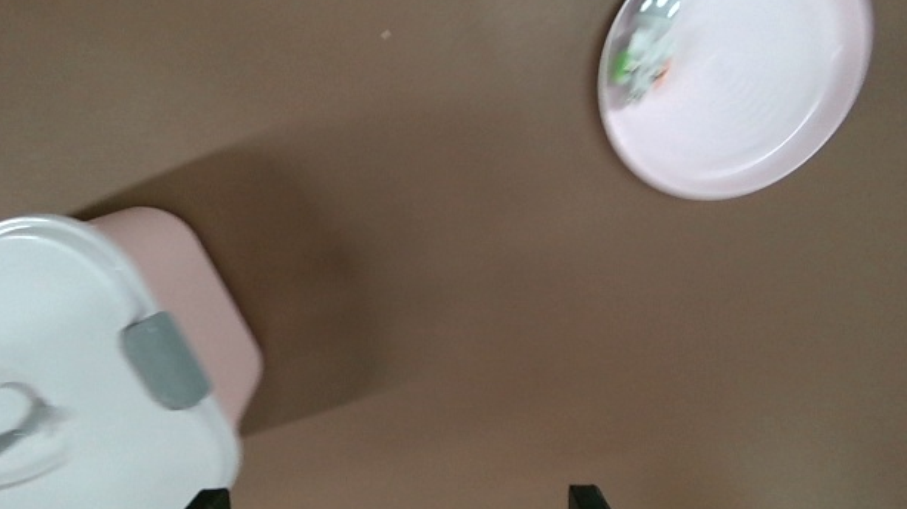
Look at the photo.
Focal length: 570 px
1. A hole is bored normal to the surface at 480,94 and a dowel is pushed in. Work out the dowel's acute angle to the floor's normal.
roughly 0°
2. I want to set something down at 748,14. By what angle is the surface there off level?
roughly 2°
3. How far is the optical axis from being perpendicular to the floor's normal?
roughly 72°
